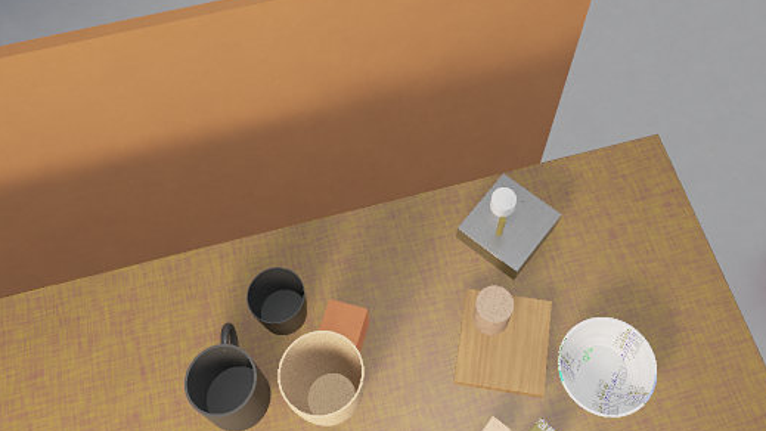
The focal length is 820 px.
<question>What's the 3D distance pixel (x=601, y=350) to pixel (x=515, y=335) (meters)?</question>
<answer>approx. 0.112 m</answer>
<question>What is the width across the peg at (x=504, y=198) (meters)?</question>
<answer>approx. 0.033 m</answer>
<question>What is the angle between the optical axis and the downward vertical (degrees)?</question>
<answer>approx. 23°</answer>
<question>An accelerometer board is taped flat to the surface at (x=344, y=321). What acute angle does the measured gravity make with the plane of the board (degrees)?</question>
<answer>approx. 90°</answer>
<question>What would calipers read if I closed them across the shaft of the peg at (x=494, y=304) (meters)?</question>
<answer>approx. 0.046 m</answer>
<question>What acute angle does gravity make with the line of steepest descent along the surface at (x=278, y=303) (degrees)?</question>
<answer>approx. 90°</answer>
